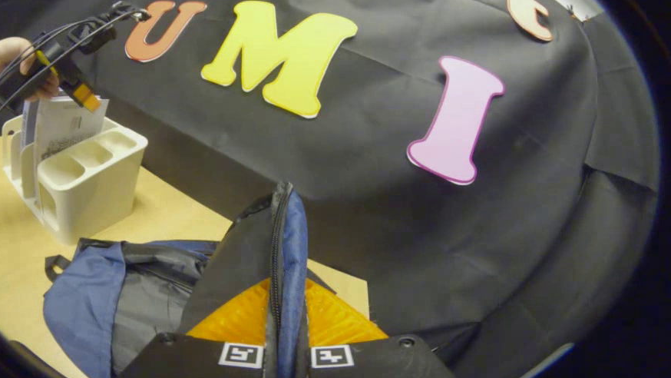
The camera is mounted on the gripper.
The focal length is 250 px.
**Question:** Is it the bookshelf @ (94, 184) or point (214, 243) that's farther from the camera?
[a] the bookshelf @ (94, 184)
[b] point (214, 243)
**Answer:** b

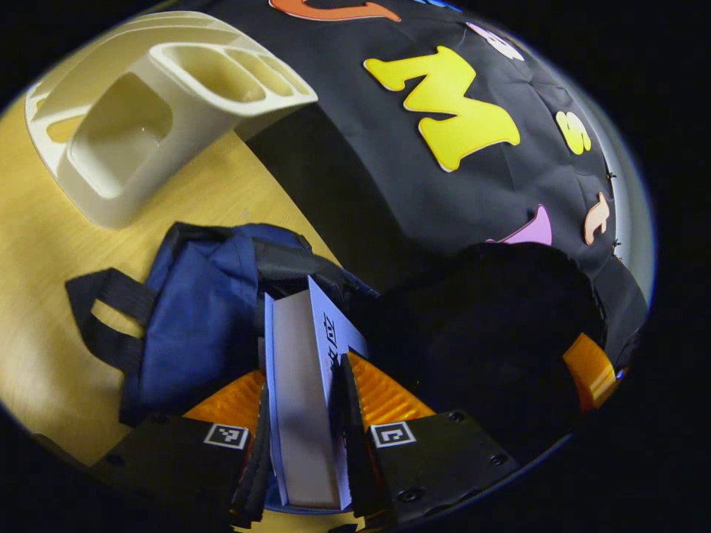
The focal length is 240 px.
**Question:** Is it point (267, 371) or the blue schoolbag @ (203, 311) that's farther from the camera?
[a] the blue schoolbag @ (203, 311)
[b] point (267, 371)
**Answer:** a

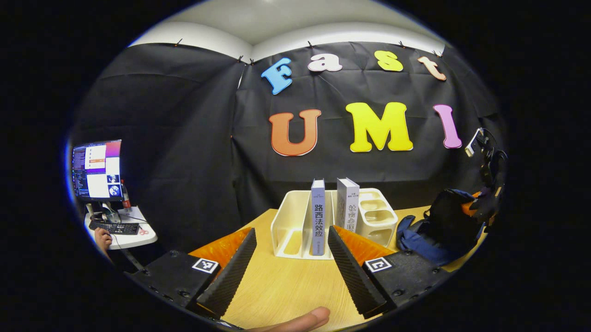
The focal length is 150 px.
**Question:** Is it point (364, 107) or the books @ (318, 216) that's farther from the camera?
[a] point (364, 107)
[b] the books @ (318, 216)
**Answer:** a

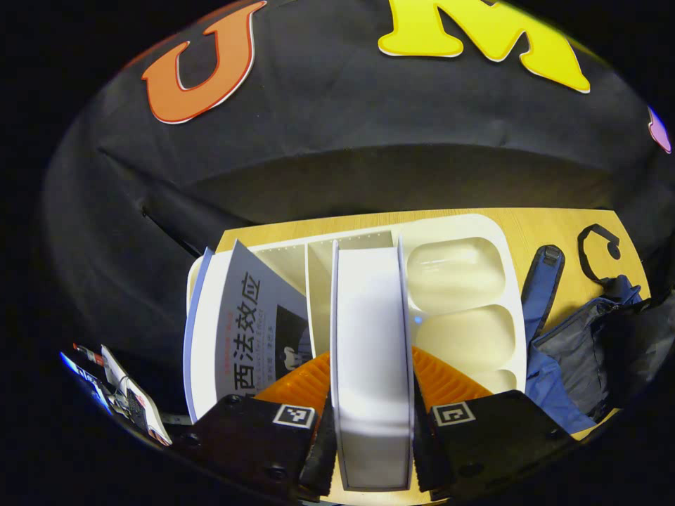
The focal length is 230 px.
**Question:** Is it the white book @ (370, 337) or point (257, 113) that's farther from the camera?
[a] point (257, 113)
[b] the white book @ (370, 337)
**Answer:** a

